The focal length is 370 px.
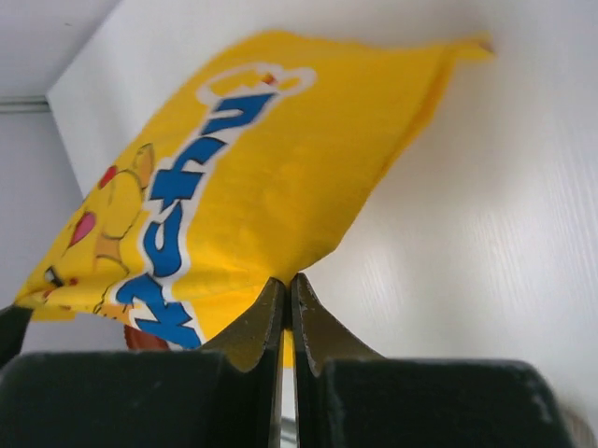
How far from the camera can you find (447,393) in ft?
0.104

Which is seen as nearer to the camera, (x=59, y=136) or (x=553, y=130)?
(x=553, y=130)

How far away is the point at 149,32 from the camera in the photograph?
0.536 m

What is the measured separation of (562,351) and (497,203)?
140 millimetres

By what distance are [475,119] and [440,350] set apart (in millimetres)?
234

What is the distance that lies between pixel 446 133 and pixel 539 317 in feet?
0.594

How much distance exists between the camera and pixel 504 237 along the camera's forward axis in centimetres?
31.7

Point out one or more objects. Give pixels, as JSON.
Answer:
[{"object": "fabric", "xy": [262, 168]}]

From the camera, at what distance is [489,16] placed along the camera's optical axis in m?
0.281

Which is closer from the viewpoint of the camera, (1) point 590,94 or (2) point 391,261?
(1) point 590,94

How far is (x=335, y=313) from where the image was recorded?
1.508ft

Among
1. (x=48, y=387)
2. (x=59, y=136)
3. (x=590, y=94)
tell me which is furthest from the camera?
(x=59, y=136)

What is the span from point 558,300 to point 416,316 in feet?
0.432

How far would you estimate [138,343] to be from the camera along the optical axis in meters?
0.827

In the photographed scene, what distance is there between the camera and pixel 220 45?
45.8 cm

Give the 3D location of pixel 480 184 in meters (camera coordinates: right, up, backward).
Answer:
(0.158, 0.037, -0.317)

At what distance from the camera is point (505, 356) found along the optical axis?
34.4 cm

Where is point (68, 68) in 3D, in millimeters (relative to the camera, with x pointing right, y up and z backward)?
(-458, 316, -719)
